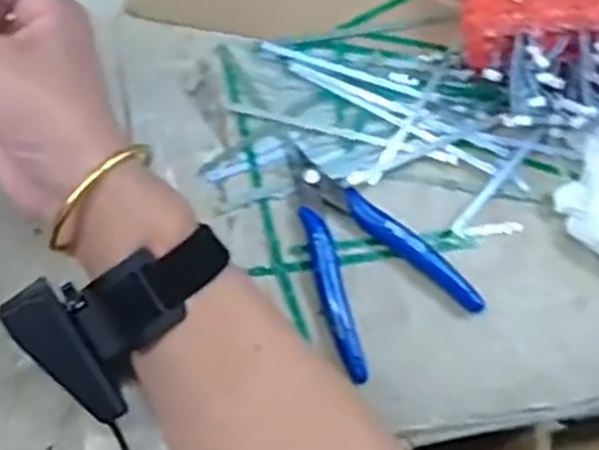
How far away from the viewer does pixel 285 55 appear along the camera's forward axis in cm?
46.6

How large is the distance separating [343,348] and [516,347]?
0.09 meters

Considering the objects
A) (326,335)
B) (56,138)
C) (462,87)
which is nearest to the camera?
(56,138)

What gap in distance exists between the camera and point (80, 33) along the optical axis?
1.189ft

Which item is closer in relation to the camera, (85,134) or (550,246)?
(85,134)

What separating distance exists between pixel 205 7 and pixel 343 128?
11.1 cm

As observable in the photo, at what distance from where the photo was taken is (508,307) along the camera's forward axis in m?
0.45

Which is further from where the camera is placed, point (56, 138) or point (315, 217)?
point (315, 217)

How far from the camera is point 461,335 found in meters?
0.44

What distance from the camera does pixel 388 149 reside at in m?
0.46

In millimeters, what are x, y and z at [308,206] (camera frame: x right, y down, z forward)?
(4, -10, 440)

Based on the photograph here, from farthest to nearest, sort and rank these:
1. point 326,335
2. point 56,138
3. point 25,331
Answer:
point 326,335
point 25,331
point 56,138

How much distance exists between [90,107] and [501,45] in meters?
0.23

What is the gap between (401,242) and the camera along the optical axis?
44.4 cm

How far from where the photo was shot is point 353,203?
44.6 cm

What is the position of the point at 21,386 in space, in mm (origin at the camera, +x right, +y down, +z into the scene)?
(-136, 79, 390)

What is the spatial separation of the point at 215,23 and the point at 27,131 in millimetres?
187

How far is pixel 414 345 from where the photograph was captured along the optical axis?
0.44 m

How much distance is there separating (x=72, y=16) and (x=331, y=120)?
16.1 centimetres

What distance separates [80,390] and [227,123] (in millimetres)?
165

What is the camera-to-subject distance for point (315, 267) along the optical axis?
431mm

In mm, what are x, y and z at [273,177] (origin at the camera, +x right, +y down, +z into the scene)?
(-15, -26, 446)

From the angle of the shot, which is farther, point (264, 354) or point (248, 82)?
point (248, 82)
